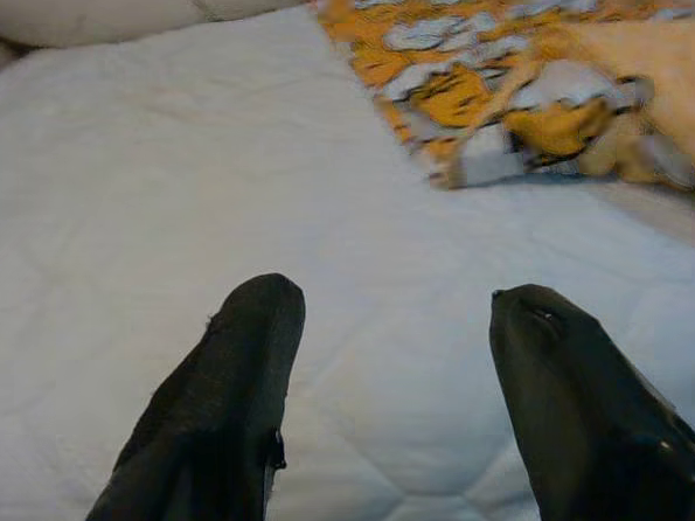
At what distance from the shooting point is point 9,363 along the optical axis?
357 millimetres

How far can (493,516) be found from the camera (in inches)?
11.75

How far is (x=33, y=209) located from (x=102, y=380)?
29.3 centimetres

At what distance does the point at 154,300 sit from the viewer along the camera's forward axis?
390mm

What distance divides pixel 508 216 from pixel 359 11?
747 mm

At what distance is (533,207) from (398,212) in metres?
0.117

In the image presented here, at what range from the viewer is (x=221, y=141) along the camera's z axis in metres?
0.608

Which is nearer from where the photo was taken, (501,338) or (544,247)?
(501,338)

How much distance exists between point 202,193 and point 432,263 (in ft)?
0.884

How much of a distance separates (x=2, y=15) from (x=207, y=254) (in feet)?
3.271

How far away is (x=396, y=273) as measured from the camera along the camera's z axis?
1.231ft

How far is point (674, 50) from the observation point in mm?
386

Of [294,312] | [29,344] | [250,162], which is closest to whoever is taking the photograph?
[294,312]

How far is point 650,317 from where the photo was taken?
32.2 cm

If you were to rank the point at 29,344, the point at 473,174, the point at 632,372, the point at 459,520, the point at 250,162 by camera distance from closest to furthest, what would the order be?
the point at 632,372 < the point at 459,520 < the point at 29,344 < the point at 473,174 < the point at 250,162

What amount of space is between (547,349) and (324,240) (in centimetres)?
35.0

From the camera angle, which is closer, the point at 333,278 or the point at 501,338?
the point at 501,338

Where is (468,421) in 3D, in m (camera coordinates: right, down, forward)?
(0.077, 0.102, 0.300)

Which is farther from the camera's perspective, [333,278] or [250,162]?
[250,162]

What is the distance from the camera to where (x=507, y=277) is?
35.7cm

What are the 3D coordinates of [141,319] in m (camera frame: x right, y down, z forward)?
(-0.160, 0.046, 0.375)

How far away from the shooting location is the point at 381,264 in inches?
15.19

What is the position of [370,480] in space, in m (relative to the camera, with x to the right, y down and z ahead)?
(0.015, 0.137, 0.294)
